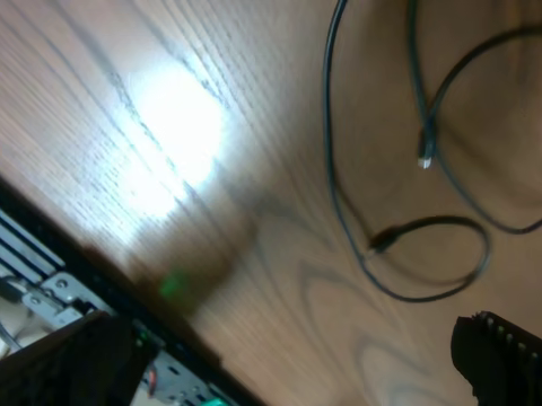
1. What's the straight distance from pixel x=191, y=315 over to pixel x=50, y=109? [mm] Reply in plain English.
My estimate is 228 mm.
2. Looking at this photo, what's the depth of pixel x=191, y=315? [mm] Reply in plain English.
385 mm, roughly.
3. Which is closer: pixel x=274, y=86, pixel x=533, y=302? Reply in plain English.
Pixel x=274, y=86 is closer to the camera.
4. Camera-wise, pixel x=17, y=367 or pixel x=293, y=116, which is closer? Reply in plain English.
Going with pixel x=17, y=367.
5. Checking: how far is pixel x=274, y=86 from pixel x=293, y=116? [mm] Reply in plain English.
25 mm
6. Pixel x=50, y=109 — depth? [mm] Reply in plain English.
About 284 mm.
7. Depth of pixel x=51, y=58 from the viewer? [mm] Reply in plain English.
Roughly 263 mm.
